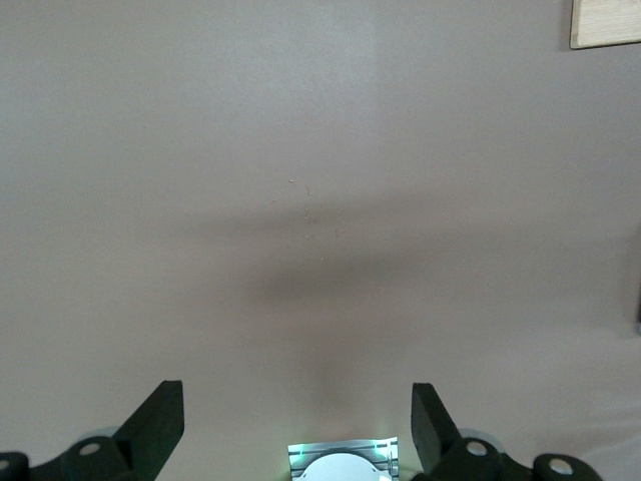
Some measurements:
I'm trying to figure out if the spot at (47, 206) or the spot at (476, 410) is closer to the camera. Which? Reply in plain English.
I'd say the spot at (47, 206).
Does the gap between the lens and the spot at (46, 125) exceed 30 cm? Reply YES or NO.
YES
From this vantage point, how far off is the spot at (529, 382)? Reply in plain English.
Approximately 65.1 cm.
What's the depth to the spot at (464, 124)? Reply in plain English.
It's about 51.8 cm away.
